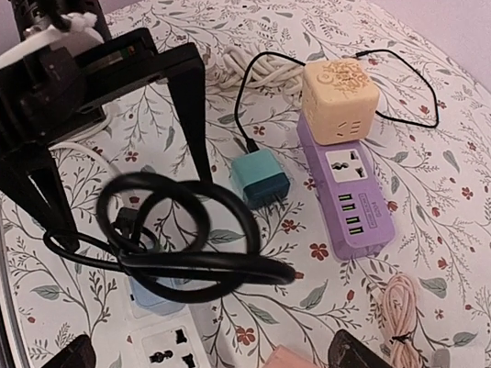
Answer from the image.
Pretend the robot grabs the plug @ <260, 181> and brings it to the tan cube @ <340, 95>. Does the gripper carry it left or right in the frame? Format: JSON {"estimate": "right"}
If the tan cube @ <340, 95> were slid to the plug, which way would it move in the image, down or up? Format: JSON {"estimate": "down"}
